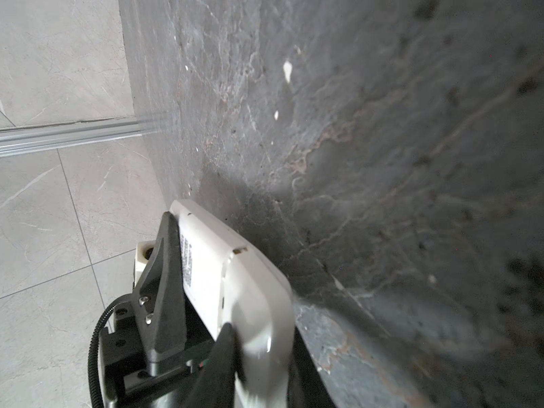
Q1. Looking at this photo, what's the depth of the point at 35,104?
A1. 42.8cm from the camera.

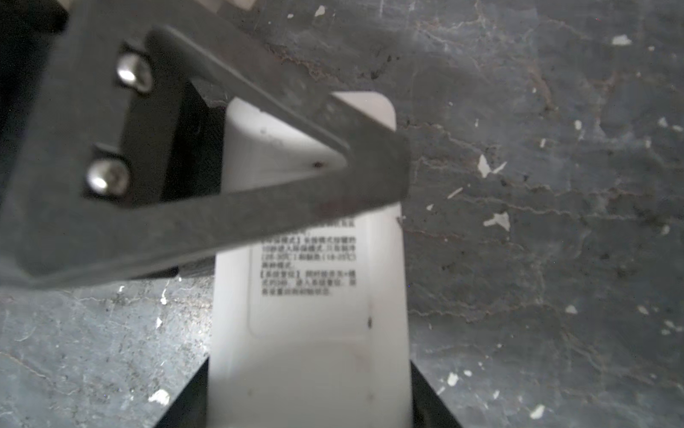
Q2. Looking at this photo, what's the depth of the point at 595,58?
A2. 14.1cm from the camera.

